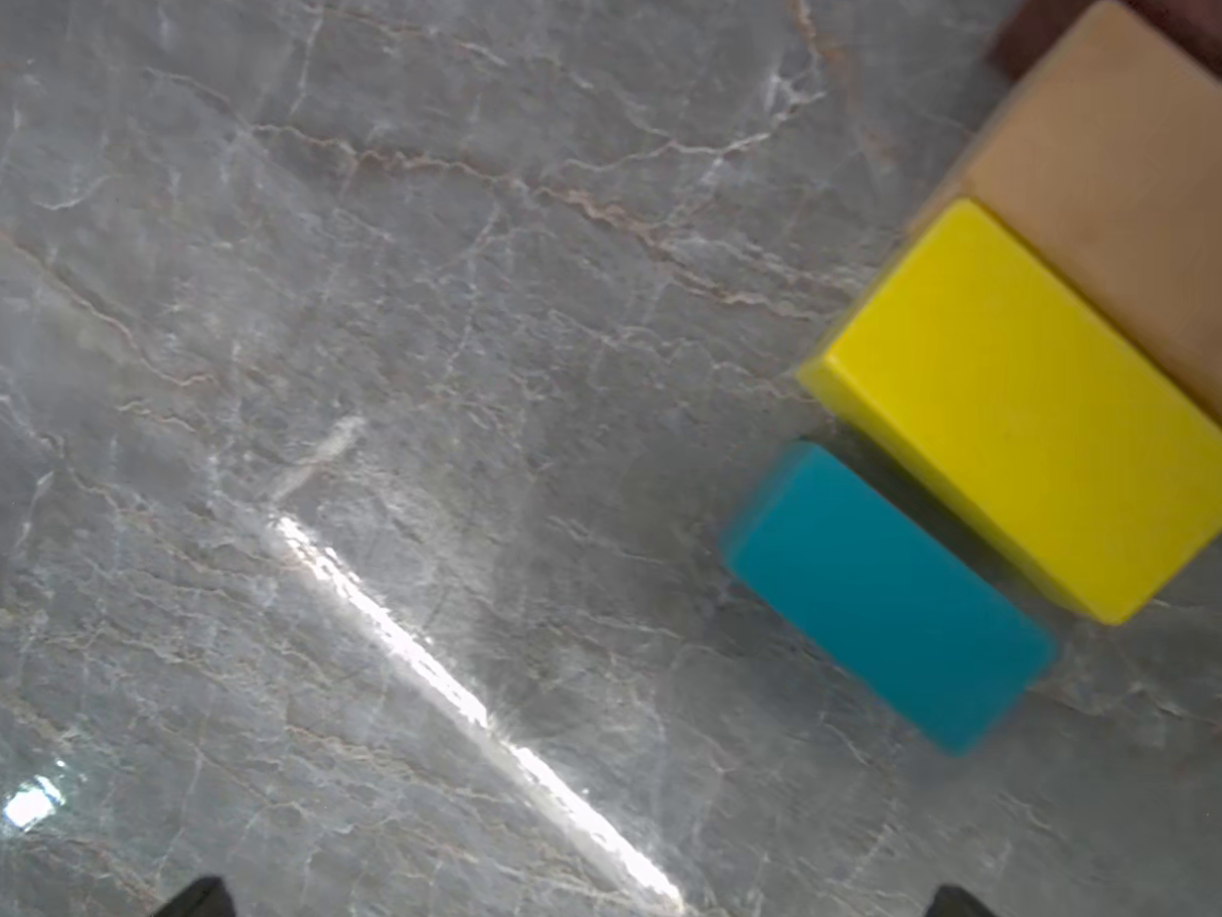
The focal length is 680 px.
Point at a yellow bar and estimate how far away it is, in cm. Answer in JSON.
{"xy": [1034, 407], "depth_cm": 10.2}
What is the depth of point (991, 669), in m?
0.112
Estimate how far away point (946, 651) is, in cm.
11.2
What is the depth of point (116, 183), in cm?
15.0
